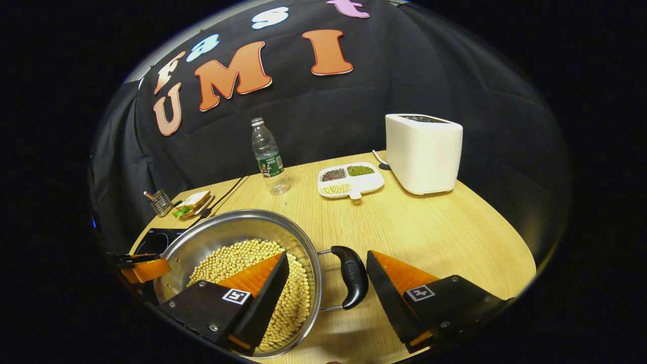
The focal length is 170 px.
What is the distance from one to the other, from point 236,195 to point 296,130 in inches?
14.12

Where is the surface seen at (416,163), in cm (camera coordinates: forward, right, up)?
(25.8, 16.6, 4.6)

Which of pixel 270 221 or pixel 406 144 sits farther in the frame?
pixel 406 144

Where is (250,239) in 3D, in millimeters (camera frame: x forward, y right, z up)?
(239, -125, -102)

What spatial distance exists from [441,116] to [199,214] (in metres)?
1.05

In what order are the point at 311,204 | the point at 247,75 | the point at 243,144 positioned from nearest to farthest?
the point at 311,204, the point at 247,75, the point at 243,144

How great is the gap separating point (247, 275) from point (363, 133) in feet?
2.11

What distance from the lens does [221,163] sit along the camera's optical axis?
0.65 metres

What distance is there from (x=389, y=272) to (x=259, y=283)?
96 mm

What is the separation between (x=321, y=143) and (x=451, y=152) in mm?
492

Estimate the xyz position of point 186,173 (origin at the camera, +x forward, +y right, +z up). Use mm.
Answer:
(648, -765, 80)

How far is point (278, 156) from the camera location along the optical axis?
0.40 meters

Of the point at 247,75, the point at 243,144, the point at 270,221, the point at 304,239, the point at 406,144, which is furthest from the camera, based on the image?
the point at 243,144

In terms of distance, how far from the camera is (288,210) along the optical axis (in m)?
0.35

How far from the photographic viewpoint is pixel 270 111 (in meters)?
0.55

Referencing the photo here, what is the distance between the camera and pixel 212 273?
0.18m

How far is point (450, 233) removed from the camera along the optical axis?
0.19 meters

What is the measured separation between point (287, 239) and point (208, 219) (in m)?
0.16

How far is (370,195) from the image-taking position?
1.102 ft

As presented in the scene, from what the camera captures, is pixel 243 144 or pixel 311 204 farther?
pixel 243 144

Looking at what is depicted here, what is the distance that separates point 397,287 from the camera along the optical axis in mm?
78

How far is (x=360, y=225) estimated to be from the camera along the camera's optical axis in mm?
262

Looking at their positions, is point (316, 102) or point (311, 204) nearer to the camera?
point (311, 204)
